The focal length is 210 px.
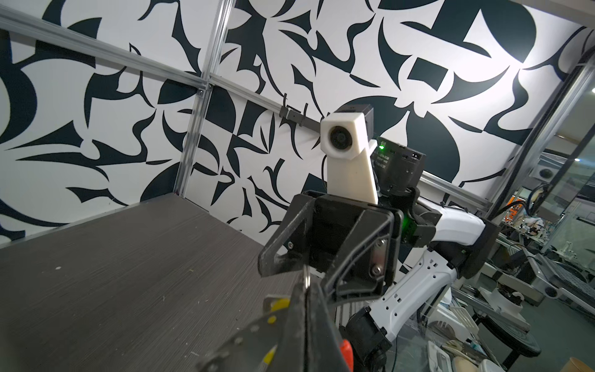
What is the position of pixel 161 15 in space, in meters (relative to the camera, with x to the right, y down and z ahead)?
(-0.383, -0.406, 0.553)

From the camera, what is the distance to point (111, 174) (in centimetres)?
60.0

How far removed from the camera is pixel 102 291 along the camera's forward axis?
422mm

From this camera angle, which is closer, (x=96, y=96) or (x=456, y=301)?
(x=96, y=96)

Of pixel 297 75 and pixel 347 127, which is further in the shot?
pixel 297 75

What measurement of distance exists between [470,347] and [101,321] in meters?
0.980

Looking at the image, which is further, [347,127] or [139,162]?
[139,162]

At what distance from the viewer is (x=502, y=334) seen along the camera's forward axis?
112.3 cm

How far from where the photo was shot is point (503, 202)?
594mm

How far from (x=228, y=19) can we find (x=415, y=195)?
82.1cm

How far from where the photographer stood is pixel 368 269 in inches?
6.68

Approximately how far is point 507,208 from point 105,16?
1089 millimetres

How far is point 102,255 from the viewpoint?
1.596ft

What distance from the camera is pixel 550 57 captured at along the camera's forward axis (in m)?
0.549

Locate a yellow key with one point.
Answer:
(279, 304)

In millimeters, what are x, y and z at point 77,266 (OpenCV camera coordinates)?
(-489, 177, 446)

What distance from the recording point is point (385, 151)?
0.795ft

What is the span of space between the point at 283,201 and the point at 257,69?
45.2 centimetres
